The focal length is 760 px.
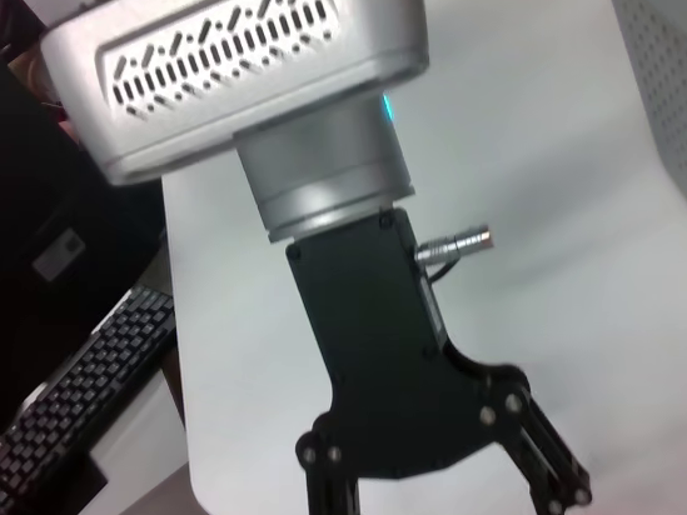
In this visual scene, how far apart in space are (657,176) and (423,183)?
15.1 cm

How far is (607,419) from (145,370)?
0.608 metres

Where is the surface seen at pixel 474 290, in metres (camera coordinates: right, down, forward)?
(0.074, 0.019, 0.427)

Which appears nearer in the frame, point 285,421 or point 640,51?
point 640,51

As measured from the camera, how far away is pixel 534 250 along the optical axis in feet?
1.389

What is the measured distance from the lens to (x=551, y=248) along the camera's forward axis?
41.8 centimetres

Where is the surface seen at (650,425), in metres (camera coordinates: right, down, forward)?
(0.134, 0.074, 0.330)

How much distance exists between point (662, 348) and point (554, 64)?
0.242m

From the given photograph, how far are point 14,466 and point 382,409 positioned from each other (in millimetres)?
725

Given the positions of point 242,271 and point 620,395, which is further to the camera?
point 242,271

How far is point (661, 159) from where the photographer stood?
399mm

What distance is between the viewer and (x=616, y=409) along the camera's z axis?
0.342 meters

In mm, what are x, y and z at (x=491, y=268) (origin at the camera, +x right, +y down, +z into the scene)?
(84, 6, 431)

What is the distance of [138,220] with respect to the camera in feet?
2.633

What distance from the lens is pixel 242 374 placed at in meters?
0.478

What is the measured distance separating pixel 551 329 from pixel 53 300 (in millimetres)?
538

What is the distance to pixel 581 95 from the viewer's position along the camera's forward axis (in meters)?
0.485

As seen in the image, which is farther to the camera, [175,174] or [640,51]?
[175,174]

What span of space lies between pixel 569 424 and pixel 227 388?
0.219m

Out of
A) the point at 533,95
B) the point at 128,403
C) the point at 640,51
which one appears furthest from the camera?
the point at 128,403

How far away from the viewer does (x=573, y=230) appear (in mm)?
419

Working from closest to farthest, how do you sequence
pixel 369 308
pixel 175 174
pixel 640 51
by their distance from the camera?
pixel 369 308, pixel 640 51, pixel 175 174

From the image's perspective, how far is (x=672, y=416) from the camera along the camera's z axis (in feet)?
1.073
